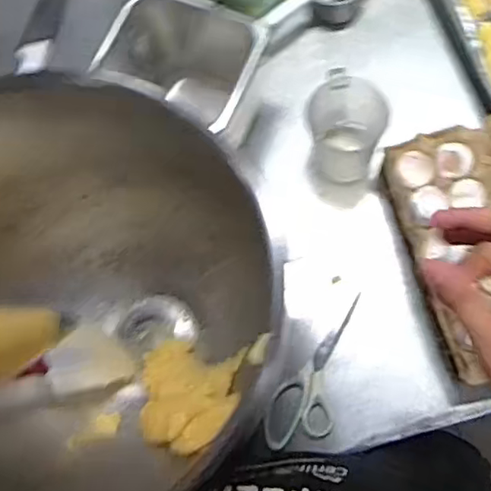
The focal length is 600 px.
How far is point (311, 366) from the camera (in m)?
0.70
